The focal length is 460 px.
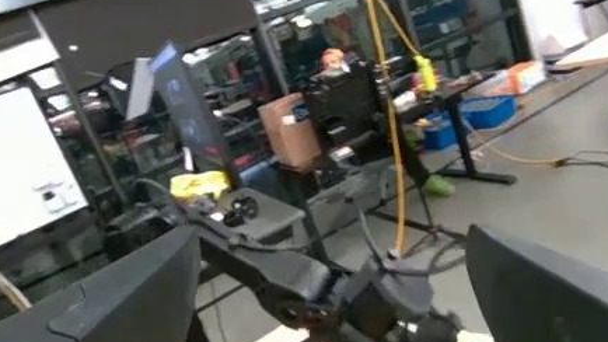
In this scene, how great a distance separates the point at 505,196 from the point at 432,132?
142.6 cm

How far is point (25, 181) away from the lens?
319.0 cm

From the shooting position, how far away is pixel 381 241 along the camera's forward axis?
3.142 m

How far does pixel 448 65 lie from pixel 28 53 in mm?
3950

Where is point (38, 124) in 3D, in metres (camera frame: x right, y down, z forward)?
(-1.914, -0.339, 3.231)

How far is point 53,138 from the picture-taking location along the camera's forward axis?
3.270 m

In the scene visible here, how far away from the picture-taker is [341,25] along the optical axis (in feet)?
14.099

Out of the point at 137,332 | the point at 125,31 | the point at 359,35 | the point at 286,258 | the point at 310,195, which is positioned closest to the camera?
the point at 137,332

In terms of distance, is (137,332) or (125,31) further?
(125,31)

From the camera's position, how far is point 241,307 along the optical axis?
2.968 metres

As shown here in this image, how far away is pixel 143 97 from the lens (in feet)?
11.066

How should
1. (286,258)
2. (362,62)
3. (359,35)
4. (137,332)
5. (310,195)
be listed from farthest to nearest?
(359,35) > (310,195) > (362,62) > (286,258) > (137,332)

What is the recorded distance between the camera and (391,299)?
1.473 ft

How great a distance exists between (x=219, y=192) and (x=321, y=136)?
1206 millimetres

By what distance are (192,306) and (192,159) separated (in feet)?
5.123

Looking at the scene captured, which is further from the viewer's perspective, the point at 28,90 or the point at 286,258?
the point at 28,90

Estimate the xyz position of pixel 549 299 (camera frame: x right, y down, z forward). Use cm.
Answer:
(4.2, 2.2, 7.8)

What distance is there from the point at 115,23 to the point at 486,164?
315.6 cm

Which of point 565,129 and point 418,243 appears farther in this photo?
point 565,129

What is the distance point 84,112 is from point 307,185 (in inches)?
73.52

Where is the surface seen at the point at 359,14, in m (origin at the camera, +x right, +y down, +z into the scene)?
(0.531, -1.502, 4.373)

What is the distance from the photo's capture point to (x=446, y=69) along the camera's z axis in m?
4.911

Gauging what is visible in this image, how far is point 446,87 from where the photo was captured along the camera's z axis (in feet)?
10.979
